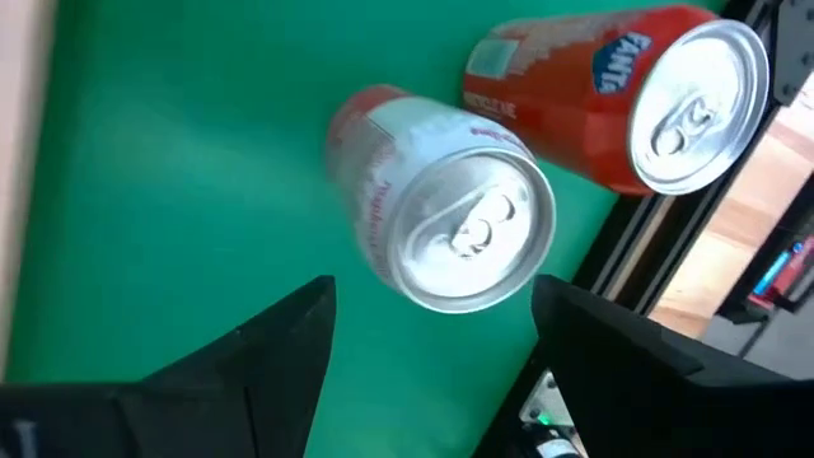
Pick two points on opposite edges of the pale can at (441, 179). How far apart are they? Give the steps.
Physical size ≈ 6.0 cm
Opposite edges: (403, 292), (465, 112)
Size in the image = √((465 − 403)² + (292 − 112)²) = 190 px
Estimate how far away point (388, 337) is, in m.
0.290
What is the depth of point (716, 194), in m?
0.308
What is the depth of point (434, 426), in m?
0.344
